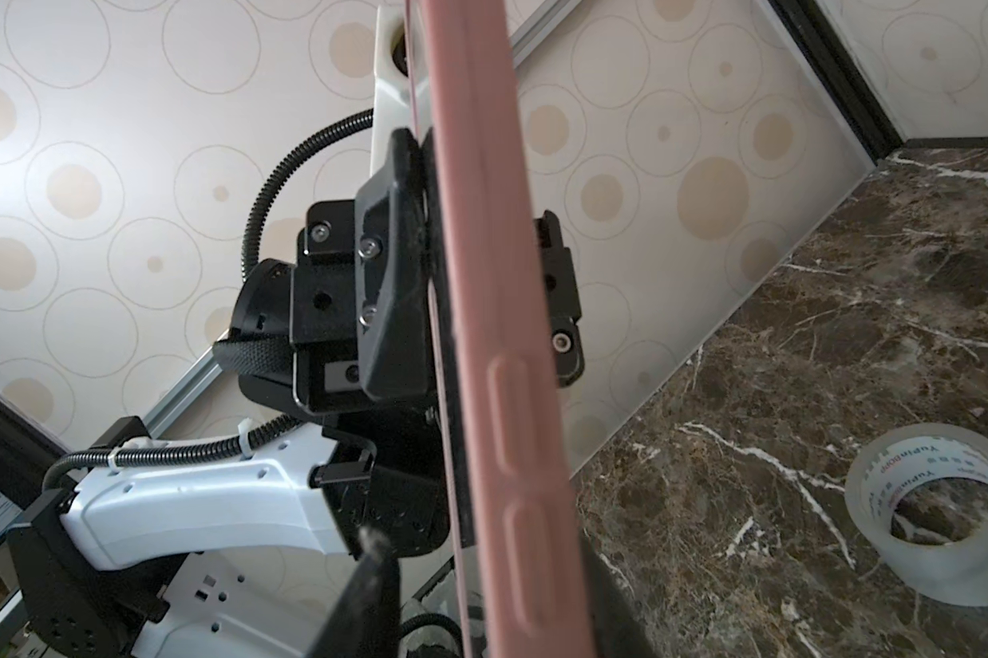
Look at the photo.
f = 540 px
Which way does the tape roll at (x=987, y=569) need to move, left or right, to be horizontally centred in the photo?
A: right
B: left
B
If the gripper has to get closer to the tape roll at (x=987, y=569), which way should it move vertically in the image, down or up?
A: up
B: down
B
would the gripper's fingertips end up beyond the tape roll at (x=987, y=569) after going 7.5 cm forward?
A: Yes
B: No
B
